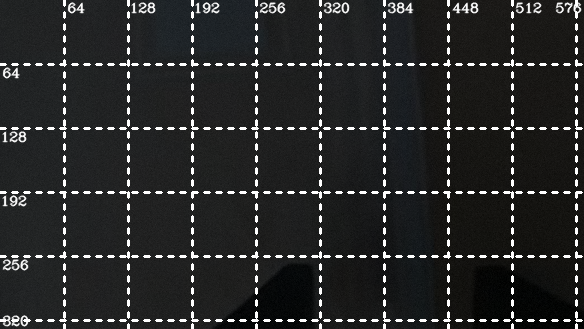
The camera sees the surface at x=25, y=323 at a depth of 13.7 centimeters.
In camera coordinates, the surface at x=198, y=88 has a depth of 11.2 centimeters.
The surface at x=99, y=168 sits 12.3 centimeters from the camera.
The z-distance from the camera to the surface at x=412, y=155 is 9.6 centimeters.
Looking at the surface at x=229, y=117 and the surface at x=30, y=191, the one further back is the surface at x=30, y=191.
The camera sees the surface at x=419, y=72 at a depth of 9.3 centimeters.
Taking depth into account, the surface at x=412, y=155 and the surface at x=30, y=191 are 7.1 centimeters apart.
